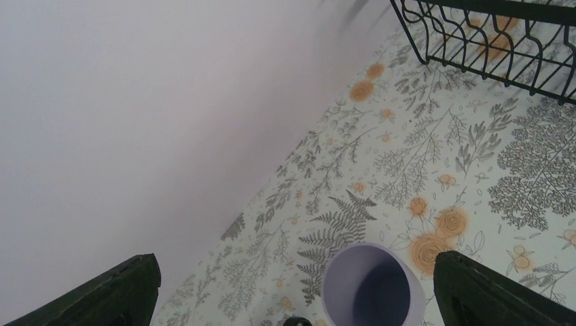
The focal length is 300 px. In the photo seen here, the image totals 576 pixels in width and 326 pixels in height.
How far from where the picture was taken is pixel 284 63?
40.8cm

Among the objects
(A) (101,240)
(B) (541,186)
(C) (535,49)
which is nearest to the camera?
(B) (541,186)

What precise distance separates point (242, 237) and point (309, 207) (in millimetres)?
128

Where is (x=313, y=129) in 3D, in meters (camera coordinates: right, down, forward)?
(0.041, -0.055, 0.493)

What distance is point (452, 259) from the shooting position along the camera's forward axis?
0.084 meters

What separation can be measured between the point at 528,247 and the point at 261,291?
0.318 metres

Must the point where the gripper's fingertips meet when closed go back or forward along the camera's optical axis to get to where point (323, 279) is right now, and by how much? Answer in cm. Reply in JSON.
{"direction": "forward", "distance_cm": 16.5}

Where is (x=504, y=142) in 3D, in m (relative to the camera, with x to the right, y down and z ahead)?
(0.239, -0.021, 0.323)

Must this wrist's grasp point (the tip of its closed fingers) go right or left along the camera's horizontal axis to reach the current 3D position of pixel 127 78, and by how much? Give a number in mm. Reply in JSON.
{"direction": "left", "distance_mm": 175}

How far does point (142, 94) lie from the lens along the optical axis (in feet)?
1.077

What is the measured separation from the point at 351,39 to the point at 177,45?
0.854 feet

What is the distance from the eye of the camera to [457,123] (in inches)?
14.21

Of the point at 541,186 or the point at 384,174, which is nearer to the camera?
the point at 541,186

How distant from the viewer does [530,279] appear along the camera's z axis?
0.264m

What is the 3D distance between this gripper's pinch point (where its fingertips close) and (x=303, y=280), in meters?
0.316

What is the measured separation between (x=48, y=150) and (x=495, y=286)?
385mm

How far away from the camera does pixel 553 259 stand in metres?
0.261

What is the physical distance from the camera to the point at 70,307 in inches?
2.41

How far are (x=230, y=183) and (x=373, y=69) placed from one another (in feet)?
0.961

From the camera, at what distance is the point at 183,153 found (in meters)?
0.392

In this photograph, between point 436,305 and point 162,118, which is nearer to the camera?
point 436,305

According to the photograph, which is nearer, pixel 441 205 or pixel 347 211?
pixel 441 205

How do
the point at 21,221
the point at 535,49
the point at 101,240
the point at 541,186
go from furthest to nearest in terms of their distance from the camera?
the point at 101,240 → the point at 535,49 → the point at 21,221 → the point at 541,186

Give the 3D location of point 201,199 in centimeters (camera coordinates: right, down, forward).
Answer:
(-13.3, 5.6, 44.5)

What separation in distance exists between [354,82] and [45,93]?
1.329 feet

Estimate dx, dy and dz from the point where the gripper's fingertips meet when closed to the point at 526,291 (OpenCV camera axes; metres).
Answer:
(0.050, -0.006, -0.031)

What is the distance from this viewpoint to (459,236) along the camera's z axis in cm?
30.9
